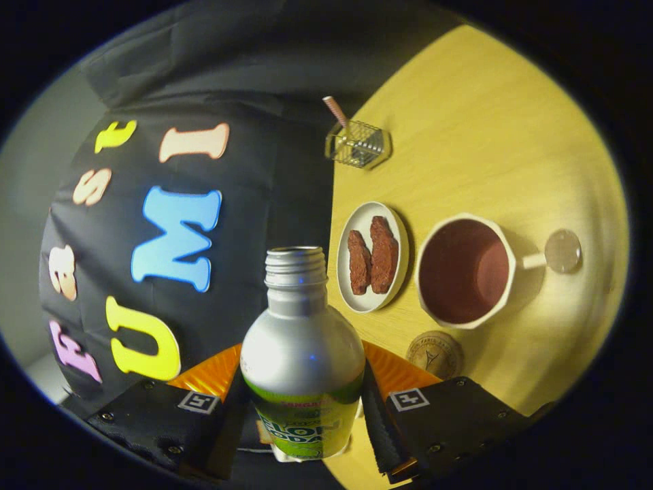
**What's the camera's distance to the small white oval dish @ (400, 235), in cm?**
Approximately 32.4 centimeters

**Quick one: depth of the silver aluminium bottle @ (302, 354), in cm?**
Approximately 8.3 centimeters

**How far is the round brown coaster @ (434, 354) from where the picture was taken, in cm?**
Approximately 21.8 centimeters

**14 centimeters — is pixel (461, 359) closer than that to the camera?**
No

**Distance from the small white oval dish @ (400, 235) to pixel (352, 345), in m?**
Approximately 0.259 meters

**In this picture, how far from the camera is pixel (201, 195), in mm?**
Approximately 600 millimeters

